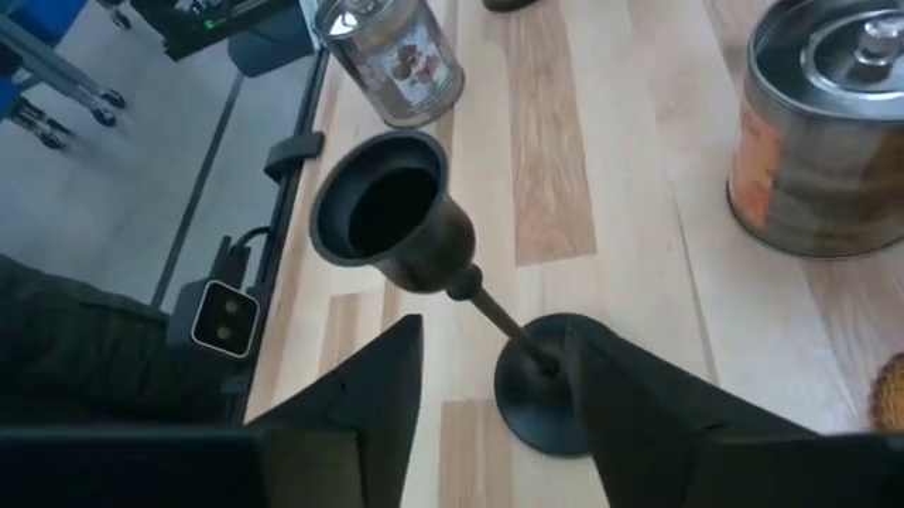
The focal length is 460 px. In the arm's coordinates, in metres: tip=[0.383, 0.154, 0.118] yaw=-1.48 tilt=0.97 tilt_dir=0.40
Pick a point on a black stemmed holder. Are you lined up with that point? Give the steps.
Black stemmed holder: at (390, 223)
Spot straight below the gripper: (592, 429)
Gap right in the image: about -0.017 m
Gap up in the image: about 0.021 m
Image right, in the arm's axes = (cos(yaw), sin(yaw)) = (cos(-1.48), sin(-1.48)) = (0.091, -0.996)
Image up, in the arm's axes = (-sin(yaw), cos(yaw)) = (0.996, 0.091)
Move = gap right * image right + gap up * image up = -0.017 * (0.091, -0.996) + 0.021 * (0.996, 0.091) = (0.019, 0.019) m
Goal = tip + move = (0.383, 0.154) + (0.019, 0.019) = (0.402, 0.173) m
Distance to move = sqrt(0.019^2 + 0.019^2) = 0.027 m
Lined up (within 0.02 m)? 0.027 >= 0.02, so no
